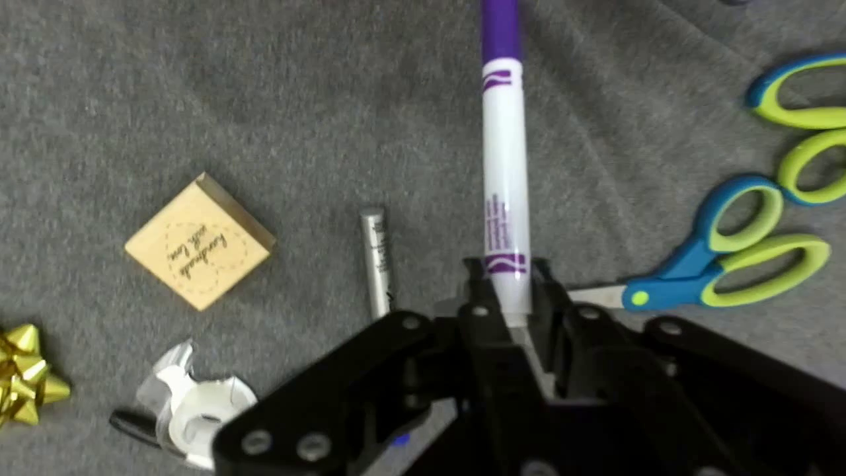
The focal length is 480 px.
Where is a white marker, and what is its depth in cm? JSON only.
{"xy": [505, 153], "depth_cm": 16.5}
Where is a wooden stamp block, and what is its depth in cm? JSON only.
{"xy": [197, 244], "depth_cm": 24.5}
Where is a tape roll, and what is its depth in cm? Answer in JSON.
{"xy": [205, 416], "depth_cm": 29.7}
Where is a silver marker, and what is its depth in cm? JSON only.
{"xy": [376, 262], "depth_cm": 27.4}
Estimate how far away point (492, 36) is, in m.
0.175
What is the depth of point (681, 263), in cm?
28.7
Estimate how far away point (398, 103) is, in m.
0.249
